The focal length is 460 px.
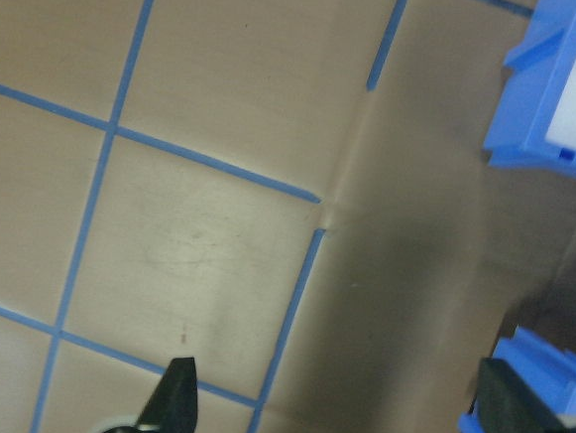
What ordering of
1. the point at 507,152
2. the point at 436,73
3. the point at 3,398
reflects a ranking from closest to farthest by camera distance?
1. the point at 507,152
2. the point at 436,73
3. the point at 3,398

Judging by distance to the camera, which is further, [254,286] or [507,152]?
[254,286]

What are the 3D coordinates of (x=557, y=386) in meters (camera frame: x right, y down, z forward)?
(0.204, 0.129, 0.343)

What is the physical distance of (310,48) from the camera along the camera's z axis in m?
0.459

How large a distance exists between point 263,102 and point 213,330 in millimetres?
247

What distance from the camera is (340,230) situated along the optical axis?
473 mm

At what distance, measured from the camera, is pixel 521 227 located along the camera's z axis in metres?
0.455

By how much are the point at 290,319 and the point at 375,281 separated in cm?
9.8

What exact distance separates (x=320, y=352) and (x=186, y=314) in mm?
150

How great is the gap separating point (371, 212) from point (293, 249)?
8.9 centimetres

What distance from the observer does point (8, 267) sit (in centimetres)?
51.6

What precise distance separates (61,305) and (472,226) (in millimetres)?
450

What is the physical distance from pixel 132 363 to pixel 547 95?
18.64 inches

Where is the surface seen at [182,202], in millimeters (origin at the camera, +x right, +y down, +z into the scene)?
(-111, -15, 487)

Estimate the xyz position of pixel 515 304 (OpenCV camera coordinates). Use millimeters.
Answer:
(230, 89, 462)

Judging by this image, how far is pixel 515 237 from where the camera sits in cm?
45.6

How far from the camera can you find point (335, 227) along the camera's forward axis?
47.3 cm

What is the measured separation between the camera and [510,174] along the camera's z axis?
1.480ft

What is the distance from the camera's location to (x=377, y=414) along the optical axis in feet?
1.601

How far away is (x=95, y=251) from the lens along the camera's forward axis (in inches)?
19.80

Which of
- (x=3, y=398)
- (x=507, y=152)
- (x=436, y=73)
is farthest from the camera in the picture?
(x=3, y=398)

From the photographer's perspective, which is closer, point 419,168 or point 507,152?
point 507,152

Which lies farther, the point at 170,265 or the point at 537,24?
the point at 170,265
